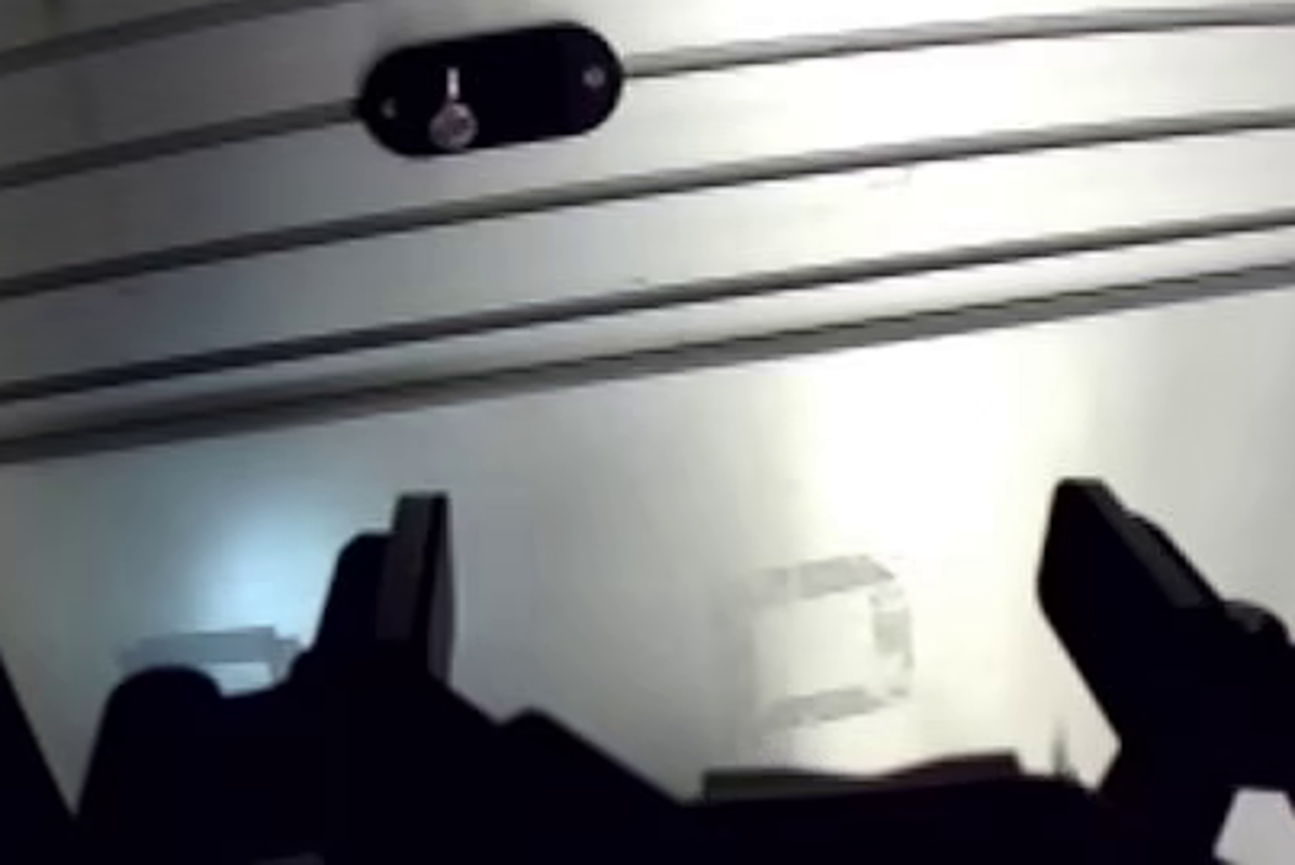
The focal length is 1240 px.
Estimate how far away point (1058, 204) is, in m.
0.512
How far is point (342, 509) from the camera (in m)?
0.554
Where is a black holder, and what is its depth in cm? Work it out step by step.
Position in the image: (547, 78)
Opposite edges: (351, 110), (622, 70)
Apparent span = √((622 - 351)² + (110 - 70)²) = 274 px
Real span ≈ 10.9 cm
Distance from the camera = focal length · real span / apparent span = 1240 · 10.9 / 274 = 49.3 cm
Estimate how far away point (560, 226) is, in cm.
51.5
